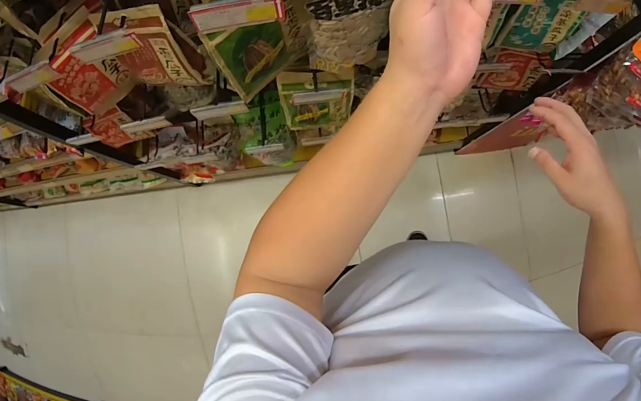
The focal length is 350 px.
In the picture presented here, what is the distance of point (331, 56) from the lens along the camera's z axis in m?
0.505

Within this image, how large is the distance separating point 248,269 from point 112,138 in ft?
2.248

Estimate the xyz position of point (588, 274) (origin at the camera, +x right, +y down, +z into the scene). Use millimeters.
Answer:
(337, 112, 341)

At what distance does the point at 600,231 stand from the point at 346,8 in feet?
1.423

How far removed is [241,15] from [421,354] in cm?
34.2

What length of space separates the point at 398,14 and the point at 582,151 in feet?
0.906

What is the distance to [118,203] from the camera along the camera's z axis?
1953mm

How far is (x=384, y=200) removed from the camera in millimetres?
306

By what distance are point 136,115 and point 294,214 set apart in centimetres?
65.3

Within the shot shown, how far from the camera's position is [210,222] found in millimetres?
1427

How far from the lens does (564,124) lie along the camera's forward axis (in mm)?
330

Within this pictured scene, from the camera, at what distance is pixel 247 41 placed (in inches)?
15.79

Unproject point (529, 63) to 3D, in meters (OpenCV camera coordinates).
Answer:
(0.486, -0.320, 0.654)

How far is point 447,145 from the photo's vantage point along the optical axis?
1.386 metres

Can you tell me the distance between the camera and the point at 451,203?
4.845 feet

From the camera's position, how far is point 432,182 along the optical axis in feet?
5.013

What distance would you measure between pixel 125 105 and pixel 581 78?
1024 mm

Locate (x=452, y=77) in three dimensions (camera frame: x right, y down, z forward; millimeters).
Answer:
(103, -97, 245)
